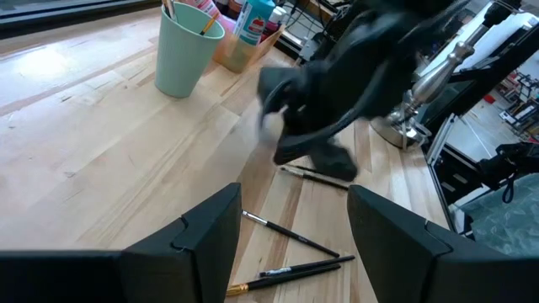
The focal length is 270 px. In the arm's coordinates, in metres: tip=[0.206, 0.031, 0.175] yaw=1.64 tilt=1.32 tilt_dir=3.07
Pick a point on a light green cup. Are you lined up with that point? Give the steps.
Light green cup: at (186, 50)
Spot straight below the gripper: below the picture
Error right in the picture: about -0.096 m
Error up in the picture: about 0.270 m
Picture right, in the arm's axes = (cos(yaw), sin(yaw)) = (cos(1.64), sin(1.64)) = (-0.069, 0.998)
Picture up, in the arm's axes = (-sin(yaw), cos(yaw)) = (-0.998, -0.069)
Move = error right * picture right + error up * picture up = -0.096 * (-0.069, 0.998) + 0.270 * (-0.998, -0.069) = (-0.263, -0.114) m
Target = tip + move = (0.206, 0.031) + (-0.263, -0.114) = (-0.057, -0.083) m
Distance to move = sqrt((-0.263)^2 + (-0.114)^2) = 0.287 m
Lined up (within 0.02 m)? 0.287 >= 0.02, so no
